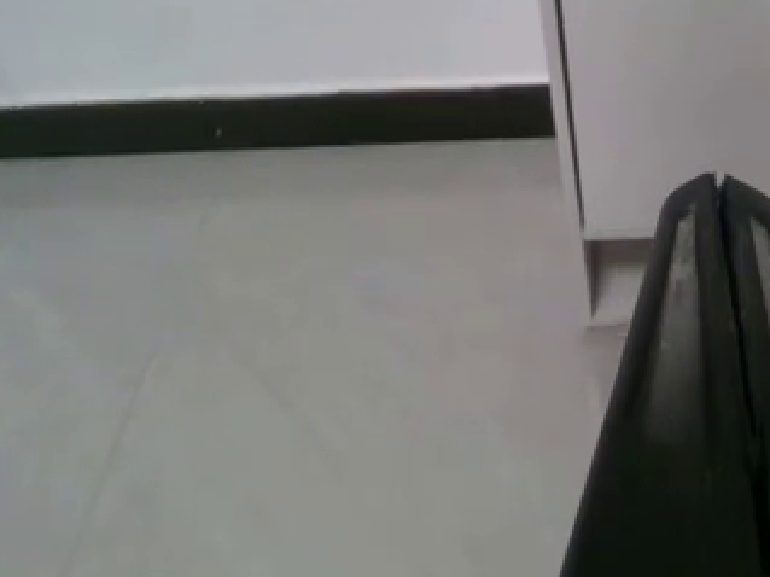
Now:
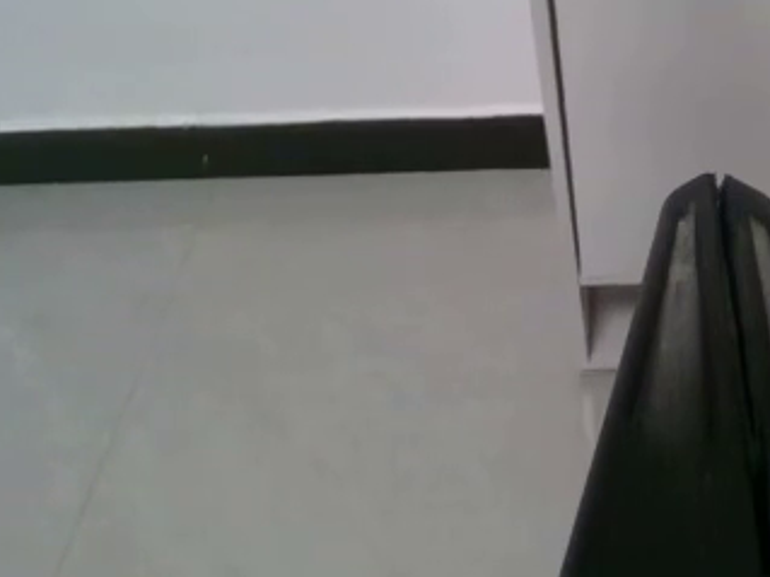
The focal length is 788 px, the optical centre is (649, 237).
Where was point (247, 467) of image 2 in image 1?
[265, 421]
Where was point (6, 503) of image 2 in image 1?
[36, 458]
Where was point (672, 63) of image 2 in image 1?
[667, 17]
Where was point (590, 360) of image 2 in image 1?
[593, 317]
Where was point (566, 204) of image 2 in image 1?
[568, 157]
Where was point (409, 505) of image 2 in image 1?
[421, 456]
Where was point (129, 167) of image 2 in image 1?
[145, 141]
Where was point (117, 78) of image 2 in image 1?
[133, 53]
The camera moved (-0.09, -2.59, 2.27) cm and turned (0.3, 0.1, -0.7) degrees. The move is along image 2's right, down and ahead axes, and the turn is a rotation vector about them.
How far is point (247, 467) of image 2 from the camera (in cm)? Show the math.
In image 1: (265, 421)
Lens distortion: small
With the camera's turn undone = (265, 421) rotated by (-0.3, -0.1, 0.7) degrees = (261, 421)
Shift in y = 421 - 467 = -46 px
Pixels from centre = 421 - 237 = 184 px
Depth = (focal length × move down - pixels from centre × move ahead) / shift = (788 × (-2.59) - 184 × 2.27) / (-46) = (-2040.92 - 417.68) / (-46) = -2458.6 / (-46) = 53.4 cm
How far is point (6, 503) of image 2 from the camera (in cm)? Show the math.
In image 1: (36, 458)
Lens distortion: too large to triangulate
Depth by eye ≈ 52.7 cm
